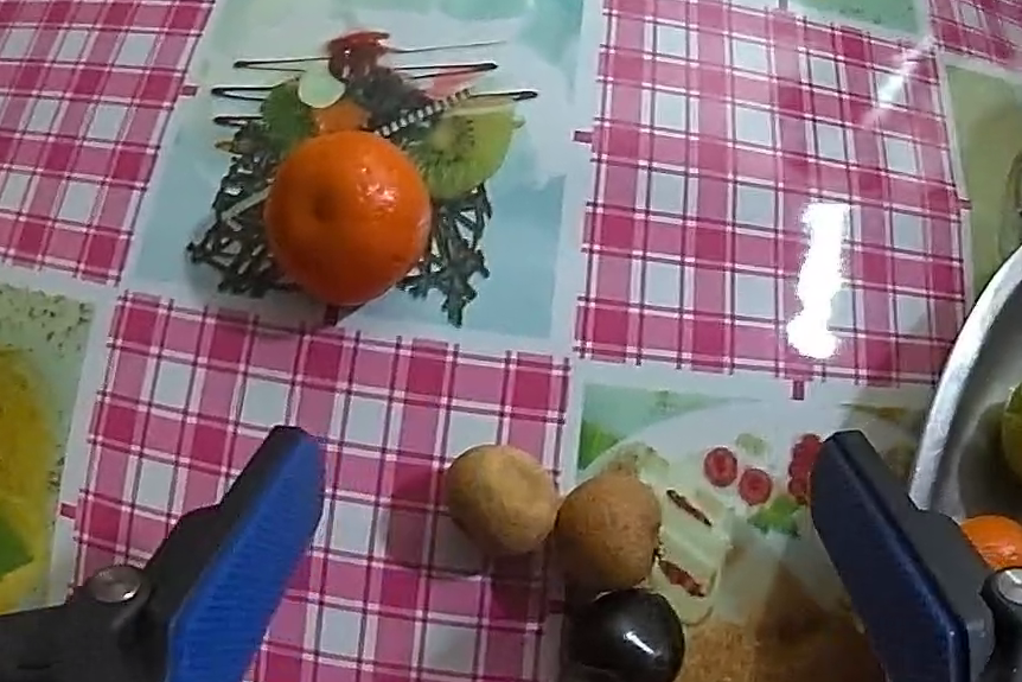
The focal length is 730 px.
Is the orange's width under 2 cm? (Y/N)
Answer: N
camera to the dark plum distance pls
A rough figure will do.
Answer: 14 cm
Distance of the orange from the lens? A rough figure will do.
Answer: 15 cm
